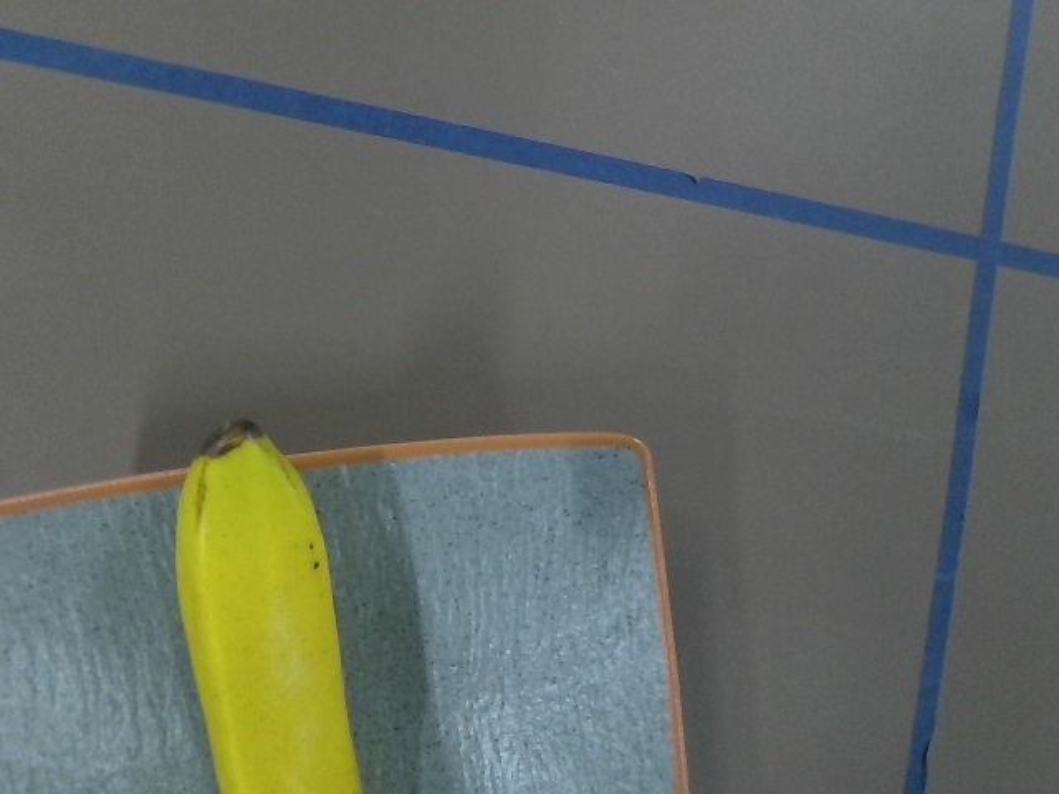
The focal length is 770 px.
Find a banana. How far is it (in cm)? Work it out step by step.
Position in the image: (252, 554)
Edges: (184, 624), (331, 602)
Apparent size = sqrt((331 - 184)**2 + (624 - 602)**2) = 149 px
True size ~ 3.6 cm
Distance from the camera = focal length * true size / apparent size = 770 * 3.6 / 149 = 18.6 cm
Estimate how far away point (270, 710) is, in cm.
19.4
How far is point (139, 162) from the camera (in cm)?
25.7
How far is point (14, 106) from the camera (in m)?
0.249
